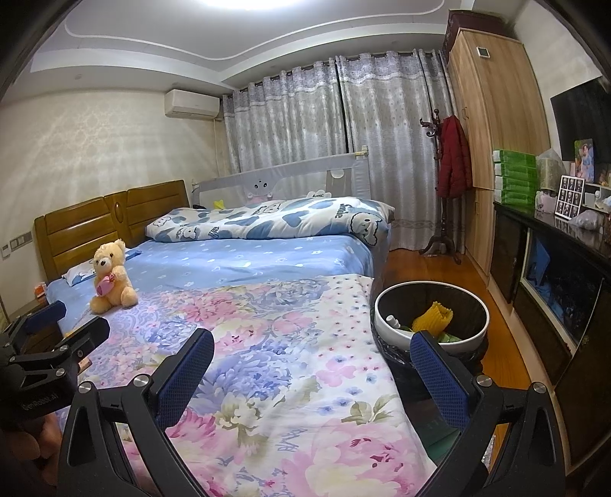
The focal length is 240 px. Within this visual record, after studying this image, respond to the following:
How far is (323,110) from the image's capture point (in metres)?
2.164

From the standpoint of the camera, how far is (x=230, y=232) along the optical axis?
4.688 feet

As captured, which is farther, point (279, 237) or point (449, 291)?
point (279, 237)

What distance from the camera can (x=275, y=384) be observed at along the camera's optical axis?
0.938 feet

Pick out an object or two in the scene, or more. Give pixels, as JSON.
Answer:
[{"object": "yellow foam net", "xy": [434, 317]}, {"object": "trash bin", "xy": [386, 317]}]

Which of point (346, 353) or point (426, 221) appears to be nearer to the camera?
point (346, 353)

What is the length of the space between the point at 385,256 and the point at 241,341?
122.7 cm

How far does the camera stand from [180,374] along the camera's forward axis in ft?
0.237

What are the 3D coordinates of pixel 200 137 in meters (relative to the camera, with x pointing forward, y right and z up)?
(2.505, -1.433, 1.635)

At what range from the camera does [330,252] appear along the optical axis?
0.891m

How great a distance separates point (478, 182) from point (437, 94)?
1.082m

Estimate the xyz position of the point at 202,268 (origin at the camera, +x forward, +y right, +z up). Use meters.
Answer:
(0.951, -0.471, -0.027)

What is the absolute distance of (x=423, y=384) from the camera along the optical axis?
258 millimetres

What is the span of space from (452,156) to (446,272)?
0.997m

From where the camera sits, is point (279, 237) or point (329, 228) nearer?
point (329, 228)

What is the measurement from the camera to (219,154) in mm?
2838

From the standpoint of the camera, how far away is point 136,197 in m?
1.767

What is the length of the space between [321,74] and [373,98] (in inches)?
26.24
